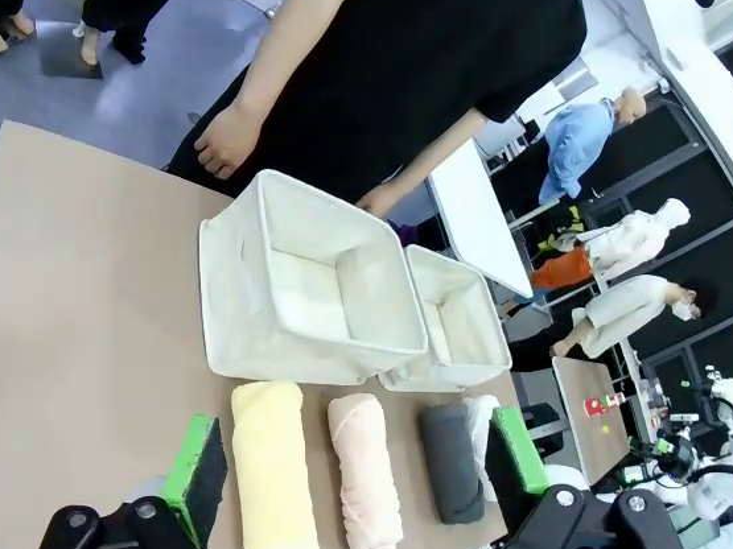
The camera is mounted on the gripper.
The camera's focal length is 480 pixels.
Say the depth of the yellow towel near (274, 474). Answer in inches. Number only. 18.2
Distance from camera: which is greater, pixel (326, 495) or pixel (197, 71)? pixel (197, 71)
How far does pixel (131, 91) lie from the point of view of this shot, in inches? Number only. 67.9
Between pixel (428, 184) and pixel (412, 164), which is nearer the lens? pixel (412, 164)
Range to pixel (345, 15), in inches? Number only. 24.4
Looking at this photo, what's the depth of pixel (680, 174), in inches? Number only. 159.3
